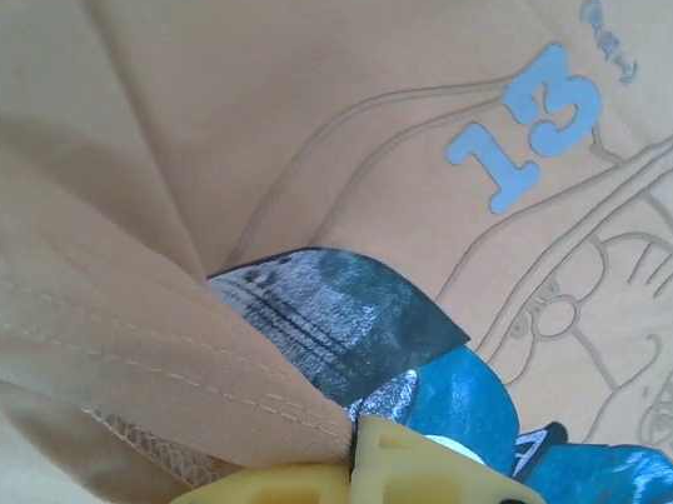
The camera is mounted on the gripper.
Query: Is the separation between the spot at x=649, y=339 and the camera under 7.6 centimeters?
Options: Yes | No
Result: No
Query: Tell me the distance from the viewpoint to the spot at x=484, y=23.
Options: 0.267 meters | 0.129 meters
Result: 0.129 meters
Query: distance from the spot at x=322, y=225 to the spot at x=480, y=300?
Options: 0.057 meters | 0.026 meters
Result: 0.057 meters
